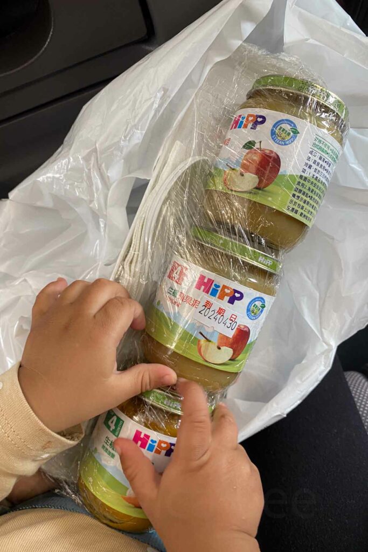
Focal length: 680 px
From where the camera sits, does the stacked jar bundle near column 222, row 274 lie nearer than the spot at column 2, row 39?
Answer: Yes.
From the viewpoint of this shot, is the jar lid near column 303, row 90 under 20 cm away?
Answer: No.
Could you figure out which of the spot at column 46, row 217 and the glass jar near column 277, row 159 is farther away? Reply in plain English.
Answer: As for the spot at column 46, row 217 and the glass jar near column 277, row 159, the farther away is the spot at column 46, row 217.
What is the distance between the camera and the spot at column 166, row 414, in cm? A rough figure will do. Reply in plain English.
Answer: The range from the camera to the spot at column 166, row 414 is 34 cm.
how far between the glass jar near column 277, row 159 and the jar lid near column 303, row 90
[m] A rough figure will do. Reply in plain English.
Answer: The distance from the glass jar near column 277, row 159 to the jar lid near column 303, row 90 is 0.04 m.
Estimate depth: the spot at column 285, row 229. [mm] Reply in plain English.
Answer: The spot at column 285, row 229 appears at a camera distance of 337 mm.
